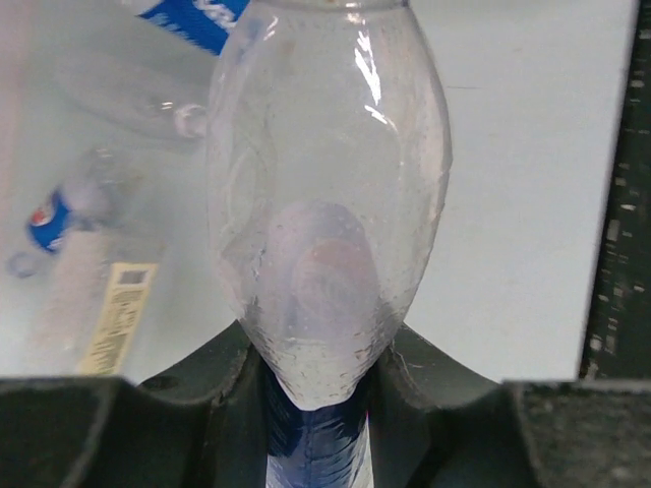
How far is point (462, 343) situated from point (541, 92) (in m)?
0.196

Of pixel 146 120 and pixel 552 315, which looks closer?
pixel 552 315

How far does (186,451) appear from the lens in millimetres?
53

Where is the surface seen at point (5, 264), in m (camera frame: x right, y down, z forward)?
(-0.443, 0.029, 0.605)

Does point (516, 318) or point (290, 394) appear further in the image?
point (516, 318)

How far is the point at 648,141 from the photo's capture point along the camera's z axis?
28.6 centimetres

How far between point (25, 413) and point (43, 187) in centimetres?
65.0

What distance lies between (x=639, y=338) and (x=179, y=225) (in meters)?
0.411

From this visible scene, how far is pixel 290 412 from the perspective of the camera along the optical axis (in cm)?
9.6

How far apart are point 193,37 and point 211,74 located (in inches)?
5.11

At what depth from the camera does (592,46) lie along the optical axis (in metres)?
0.305

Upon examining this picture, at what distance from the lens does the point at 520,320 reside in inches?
12.50

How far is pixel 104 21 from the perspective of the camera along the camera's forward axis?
535 mm

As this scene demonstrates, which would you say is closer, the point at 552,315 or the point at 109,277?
the point at 552,315

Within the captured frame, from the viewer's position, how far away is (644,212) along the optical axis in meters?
0.285

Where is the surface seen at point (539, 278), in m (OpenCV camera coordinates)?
(0.155, 0.025, 0.313)

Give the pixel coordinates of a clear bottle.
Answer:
(330,192)

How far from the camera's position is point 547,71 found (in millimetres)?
316
